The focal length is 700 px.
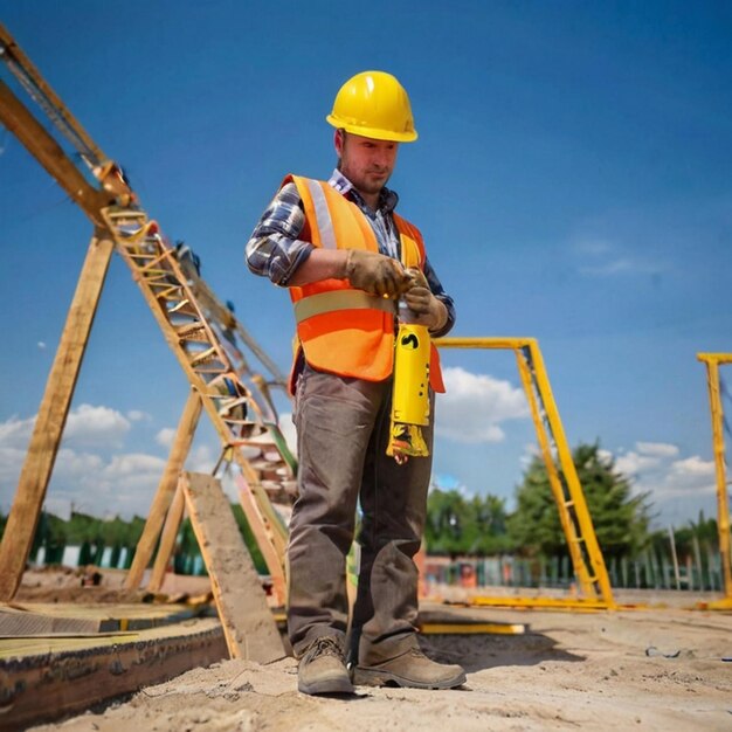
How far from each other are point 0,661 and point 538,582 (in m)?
24.3

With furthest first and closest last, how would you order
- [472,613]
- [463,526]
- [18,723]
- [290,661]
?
1. [463,526]
2. [472,613]
3. [290,661]
4. [18,723]

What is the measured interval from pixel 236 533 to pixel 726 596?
8379 mm

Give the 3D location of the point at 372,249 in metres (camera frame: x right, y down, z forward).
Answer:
(0.02, -0.42, 2.52)

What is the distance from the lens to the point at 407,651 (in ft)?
7.70

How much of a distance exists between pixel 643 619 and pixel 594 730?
550cm

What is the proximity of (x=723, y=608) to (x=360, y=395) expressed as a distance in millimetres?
8363

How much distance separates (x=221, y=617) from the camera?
3.24 metres

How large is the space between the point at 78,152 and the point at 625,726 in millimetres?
6286

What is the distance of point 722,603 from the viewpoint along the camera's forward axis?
29.2 ft

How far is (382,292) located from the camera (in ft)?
7.64

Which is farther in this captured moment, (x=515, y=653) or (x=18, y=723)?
(x=515, y=653)

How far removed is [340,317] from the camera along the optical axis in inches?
93.8

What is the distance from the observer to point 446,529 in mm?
42125

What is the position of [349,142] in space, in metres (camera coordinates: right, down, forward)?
(-0.06, -0.83, 2.61)

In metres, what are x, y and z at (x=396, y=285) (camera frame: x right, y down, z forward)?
(0.10, -0.27, 2.35)

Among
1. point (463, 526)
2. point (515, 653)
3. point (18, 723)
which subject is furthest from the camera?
point (463, 526)

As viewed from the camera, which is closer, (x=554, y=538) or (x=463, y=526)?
(x=554, y=538)

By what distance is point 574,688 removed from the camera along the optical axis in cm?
247

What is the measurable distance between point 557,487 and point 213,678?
816cm

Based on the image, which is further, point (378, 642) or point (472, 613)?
point (472, 613)

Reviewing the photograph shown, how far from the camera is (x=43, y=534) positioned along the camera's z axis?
1515cm

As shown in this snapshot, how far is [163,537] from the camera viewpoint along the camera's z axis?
22.9ft
